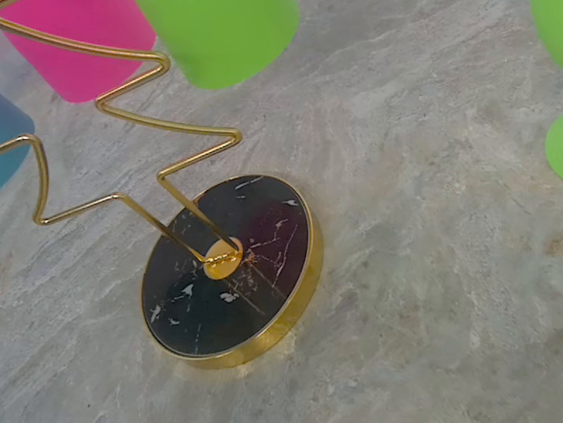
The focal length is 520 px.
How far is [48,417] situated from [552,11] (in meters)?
0.456

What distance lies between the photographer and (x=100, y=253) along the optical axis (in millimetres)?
532

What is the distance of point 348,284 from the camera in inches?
15.05

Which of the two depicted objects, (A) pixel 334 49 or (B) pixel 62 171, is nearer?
(A) pixel 334 49

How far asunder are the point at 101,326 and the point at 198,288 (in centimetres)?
11.1

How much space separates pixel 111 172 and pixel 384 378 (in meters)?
0.382

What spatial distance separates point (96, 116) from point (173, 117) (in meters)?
0.122

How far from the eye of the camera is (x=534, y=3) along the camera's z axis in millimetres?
260

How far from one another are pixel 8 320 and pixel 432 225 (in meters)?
0.409

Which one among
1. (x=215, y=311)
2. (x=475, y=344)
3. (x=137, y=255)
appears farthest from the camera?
(x=137, y=255)

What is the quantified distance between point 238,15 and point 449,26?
26.2cm

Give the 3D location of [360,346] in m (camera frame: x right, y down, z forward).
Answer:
(0.055, 0.088, 0.353)

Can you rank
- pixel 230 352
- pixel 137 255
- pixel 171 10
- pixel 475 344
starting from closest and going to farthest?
pixel 171 10 < pixel 475 344 < pixel 230 352 < pixel 137 255

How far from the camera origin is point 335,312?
0.375 meters

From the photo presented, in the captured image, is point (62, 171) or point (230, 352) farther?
point (62, 171)

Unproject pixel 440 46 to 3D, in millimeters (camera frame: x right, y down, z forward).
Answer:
(148, -143, 467)

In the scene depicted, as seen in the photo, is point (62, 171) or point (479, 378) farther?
point (62, 171)

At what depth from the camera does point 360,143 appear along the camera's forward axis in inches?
17.74

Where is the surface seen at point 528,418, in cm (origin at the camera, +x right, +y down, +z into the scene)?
(14.3, 11.3, 27.7)

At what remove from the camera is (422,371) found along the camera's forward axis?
32.2 cm

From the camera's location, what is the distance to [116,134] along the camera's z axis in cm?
63.0

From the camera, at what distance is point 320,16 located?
574mm

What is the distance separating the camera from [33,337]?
51.4 centimetres
